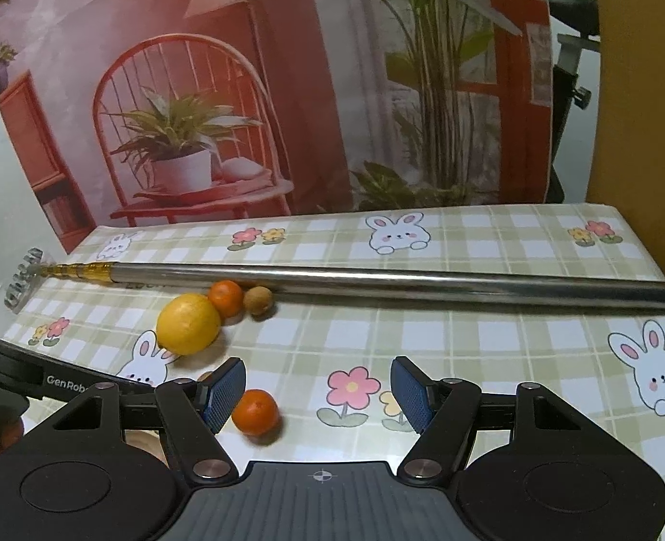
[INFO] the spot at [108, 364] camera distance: 13.0 in
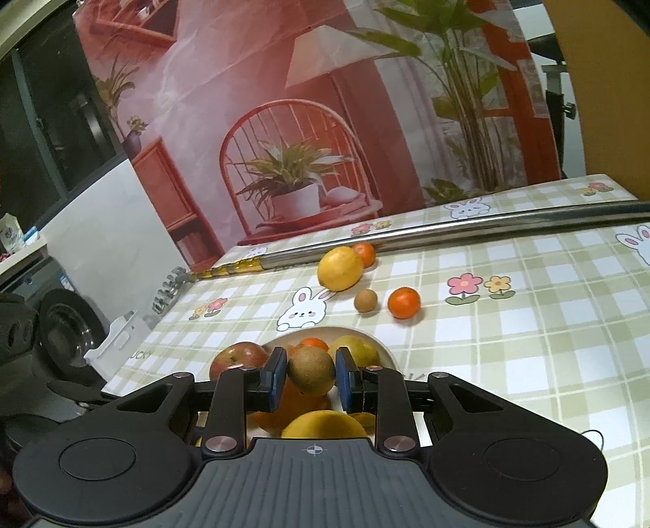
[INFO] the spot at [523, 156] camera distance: 21.9 in
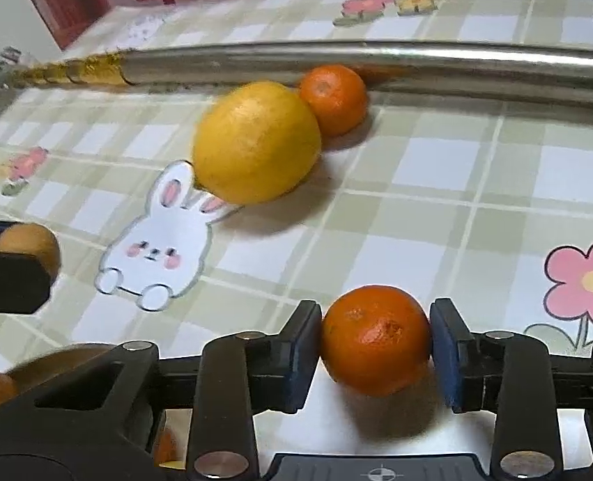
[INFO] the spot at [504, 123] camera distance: 9.3 in
